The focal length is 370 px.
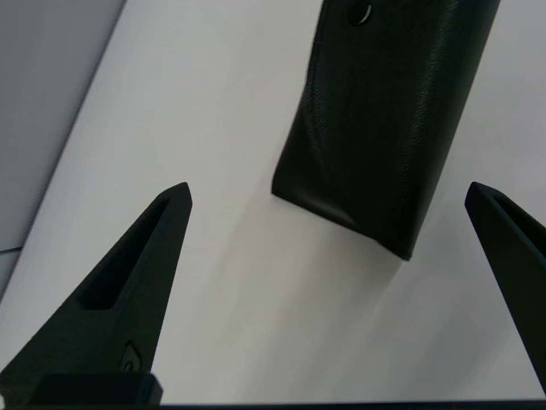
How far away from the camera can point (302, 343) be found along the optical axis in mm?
195

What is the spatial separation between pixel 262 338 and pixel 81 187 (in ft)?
0.461

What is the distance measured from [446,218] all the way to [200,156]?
0.132 m

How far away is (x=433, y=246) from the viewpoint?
0.563 ft

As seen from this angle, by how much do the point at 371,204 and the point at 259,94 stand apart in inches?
3.71

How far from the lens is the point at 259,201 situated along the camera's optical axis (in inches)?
7.78

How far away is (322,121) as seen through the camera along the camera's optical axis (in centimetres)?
14.2

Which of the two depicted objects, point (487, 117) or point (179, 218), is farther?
point (487, 117)

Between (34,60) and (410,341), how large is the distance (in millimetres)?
231

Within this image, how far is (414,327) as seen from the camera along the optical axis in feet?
0.579

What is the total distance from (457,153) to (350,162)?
6.5cm

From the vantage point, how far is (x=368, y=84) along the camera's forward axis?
0.134 metres

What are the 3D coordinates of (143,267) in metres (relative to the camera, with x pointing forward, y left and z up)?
(0.085, 0.029, -0.014)

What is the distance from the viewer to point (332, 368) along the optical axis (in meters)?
0.190

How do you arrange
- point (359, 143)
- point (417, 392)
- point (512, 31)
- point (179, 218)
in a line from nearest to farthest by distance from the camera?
point (179, 218) < point (359, 143) < point (512, 31) < point (417, 392)

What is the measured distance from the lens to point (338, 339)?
189 millimetres

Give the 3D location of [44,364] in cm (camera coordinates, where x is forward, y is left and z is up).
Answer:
(6.4, 3.8, -2.7)

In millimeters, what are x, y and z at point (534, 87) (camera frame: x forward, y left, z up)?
(154, -118, 53)

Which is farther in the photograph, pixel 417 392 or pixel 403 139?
pixel 417 392

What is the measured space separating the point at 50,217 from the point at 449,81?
236 millimetres

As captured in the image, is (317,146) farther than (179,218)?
Yes

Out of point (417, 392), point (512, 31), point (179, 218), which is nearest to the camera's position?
point (179, 218)

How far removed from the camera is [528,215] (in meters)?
0.094
